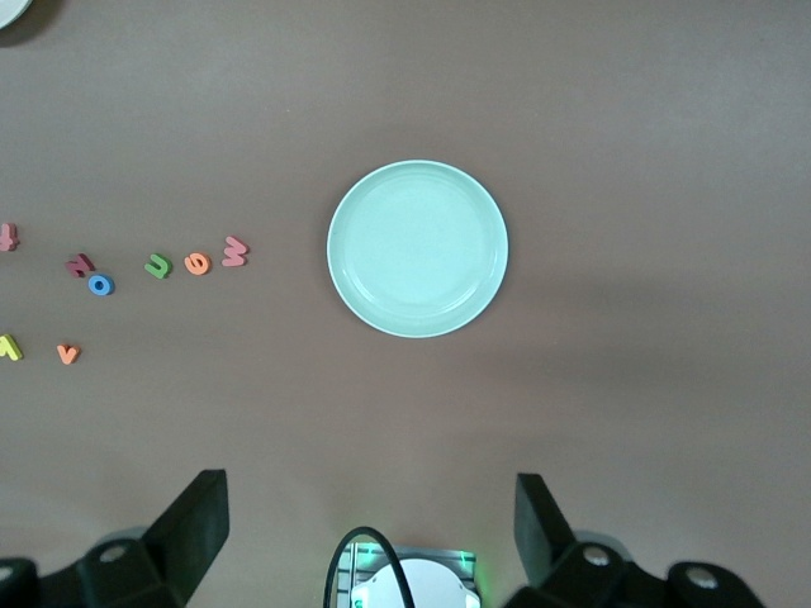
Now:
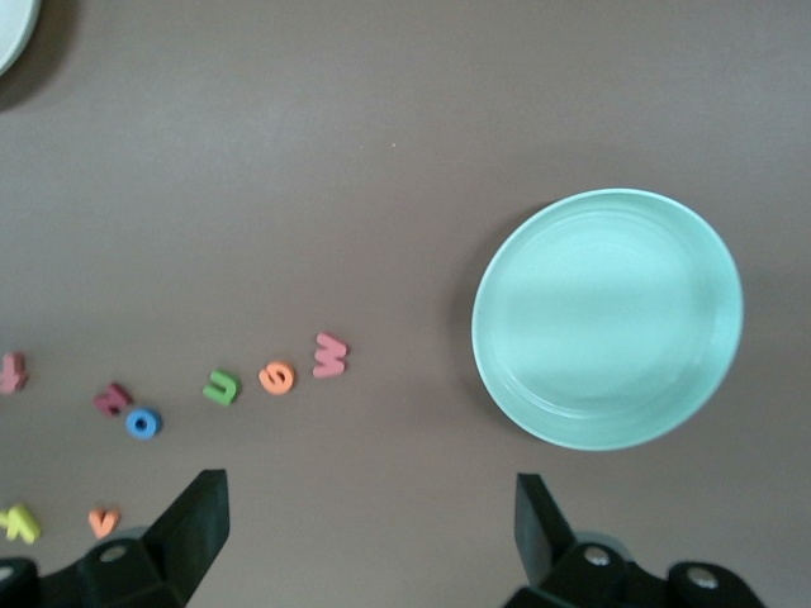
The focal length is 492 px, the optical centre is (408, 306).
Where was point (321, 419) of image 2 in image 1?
[226, 296]
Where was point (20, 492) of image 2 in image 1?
[8, 324]
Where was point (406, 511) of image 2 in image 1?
[281, 367]
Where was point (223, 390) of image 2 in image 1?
[159, 268]
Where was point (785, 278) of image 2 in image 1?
[545, 236]
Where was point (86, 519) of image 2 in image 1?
[56, 348]
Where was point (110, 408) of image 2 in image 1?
[78, 271]
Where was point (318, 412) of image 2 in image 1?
[224, 291]
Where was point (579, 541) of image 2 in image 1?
on the gripper
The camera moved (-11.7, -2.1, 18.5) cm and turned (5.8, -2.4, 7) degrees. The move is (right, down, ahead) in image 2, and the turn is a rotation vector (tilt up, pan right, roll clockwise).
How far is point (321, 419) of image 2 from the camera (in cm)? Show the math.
Same point in image 1: (226, 296)
Lens distortion: small
With the camera's turn undone = (226, 296) rotated by (-5.8, 2.4, -7) degrees = (251, 366)
Shift in x = 251 - 321 = -70 px
Pixels from centre = 251 - 408 = -157 px
Depth = (focal length · move right - pixels from centre · move ahead) / shift = (492 · (-11.7) - (-157) · 18.5) / (-70) = (-5756.4 - (-2904.5)) / (-70) = -2851.9 / (-70) = 40.7 cm
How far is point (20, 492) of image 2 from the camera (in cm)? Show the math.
Same point in image 1: (8, 324)
Lens distortion: small
With the camera's turn undone = (8, 324) rotated by (-5.8, 2.4, -7) degrees = (44, 419)
Shift in y = 419 - 492 = -73 px
Pixels from centre = 419 - 306 = 113 px
Depth = (focal length · move down - pixels from centre · move ahead) / shift = (492 · (-2.1) - 113 · 18.5) / (-73) = (-1033.2 - 2090.5) / (-73) = -3123.7 / (-73) = 42.8 cm
